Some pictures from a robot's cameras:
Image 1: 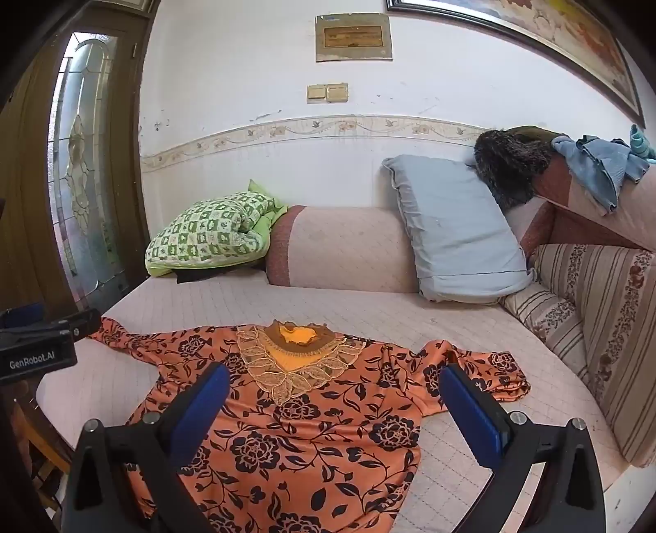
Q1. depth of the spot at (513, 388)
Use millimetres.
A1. 353 millimetres

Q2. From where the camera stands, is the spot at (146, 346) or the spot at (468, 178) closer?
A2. The spot at (146, 346)

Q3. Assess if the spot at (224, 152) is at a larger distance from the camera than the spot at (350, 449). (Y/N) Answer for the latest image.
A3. Y

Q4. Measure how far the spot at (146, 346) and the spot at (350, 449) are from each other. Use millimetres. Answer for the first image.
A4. 510 millimetres

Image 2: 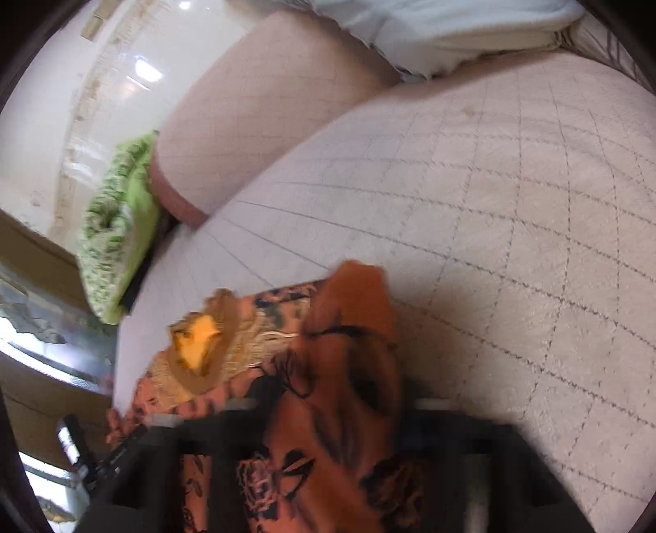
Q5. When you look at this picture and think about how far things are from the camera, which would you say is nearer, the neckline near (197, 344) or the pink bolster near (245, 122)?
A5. The neckline

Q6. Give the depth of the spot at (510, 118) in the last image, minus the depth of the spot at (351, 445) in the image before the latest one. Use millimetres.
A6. -168 millimetres

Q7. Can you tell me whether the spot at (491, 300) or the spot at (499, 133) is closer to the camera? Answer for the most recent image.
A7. The spot at (491, 300)

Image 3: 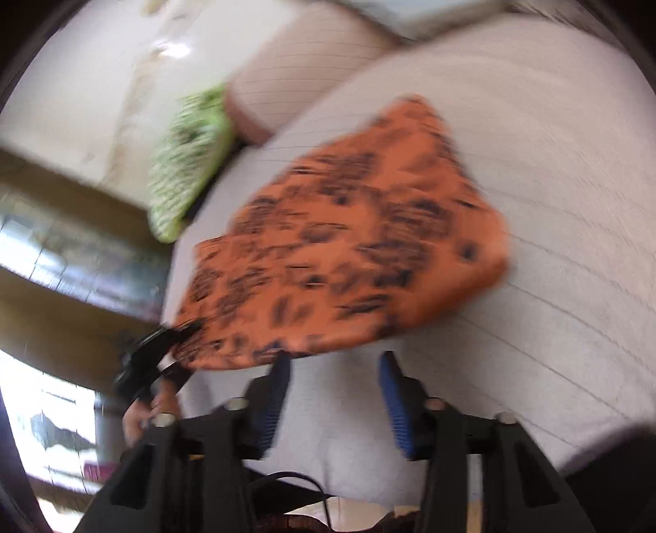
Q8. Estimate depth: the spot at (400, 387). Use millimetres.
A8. 88 millimetres

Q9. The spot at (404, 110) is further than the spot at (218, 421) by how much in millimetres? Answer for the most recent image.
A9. 134 millimetres

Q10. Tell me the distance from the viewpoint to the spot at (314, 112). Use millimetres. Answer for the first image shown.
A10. 865 millimetres

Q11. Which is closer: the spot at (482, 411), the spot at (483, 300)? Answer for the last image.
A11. The spot at (482, 411)

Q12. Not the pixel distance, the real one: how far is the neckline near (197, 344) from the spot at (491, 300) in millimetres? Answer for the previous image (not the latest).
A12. 243 millimetres

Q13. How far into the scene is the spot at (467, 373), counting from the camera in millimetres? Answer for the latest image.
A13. 142 millimetres

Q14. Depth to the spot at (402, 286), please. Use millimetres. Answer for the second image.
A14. 143 millimetres

